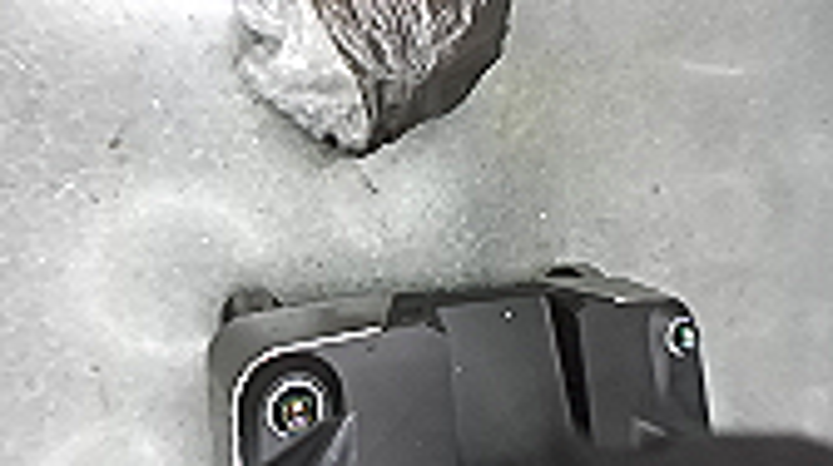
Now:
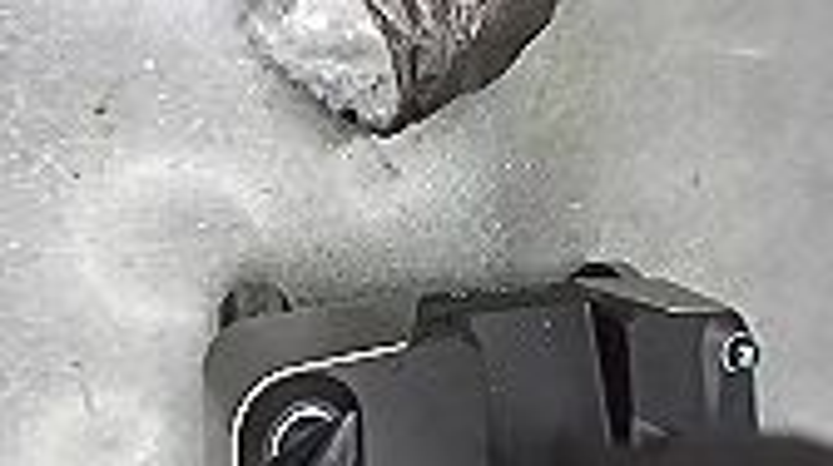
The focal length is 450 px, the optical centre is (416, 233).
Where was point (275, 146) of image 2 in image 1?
[266, 170]
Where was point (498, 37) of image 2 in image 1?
[452, 70]
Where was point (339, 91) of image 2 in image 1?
[320, 121]
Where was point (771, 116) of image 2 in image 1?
[723, 129]
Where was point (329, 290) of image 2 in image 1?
[319, 296]
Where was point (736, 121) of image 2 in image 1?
[690, 134]
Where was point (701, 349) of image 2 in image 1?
[648, 333]
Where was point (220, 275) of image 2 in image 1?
[220, 285]
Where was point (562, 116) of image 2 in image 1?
[525, 135]
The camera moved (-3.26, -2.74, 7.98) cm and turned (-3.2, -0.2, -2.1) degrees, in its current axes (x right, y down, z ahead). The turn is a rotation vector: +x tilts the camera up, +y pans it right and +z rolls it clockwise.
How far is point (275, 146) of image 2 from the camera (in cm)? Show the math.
Match in image 1: (266, 170)
Lens distortion: small
With the camera's turn undone = (266, 170) rotated by (3.2, 0.2, 2.1) degrees = (269, 139)
Disparity in y = 139 - 146 = -7 px, too small to triangulate
Depth by eye ~ 60.1 cm
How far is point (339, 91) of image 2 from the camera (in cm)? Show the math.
Match in image 1: (320, 121)
Lens distortion: small
With the camera's turn undone = (320, 121) rotated by (3.2, 0.2, 2.1) degrees = (325, 91)
Disparity in x = 325 - 339 = -14 px
Pixels from centre = 325 - 416 = -91 px
Depth = (focal length * move right - pixels from centre * move ahead) / disparity = (450 * (-3.26) - (-91) * 7.98) / (-14) = (-1467 - (-726.18)) / (-14) = -740.82 / (-14) = 52.9 cm
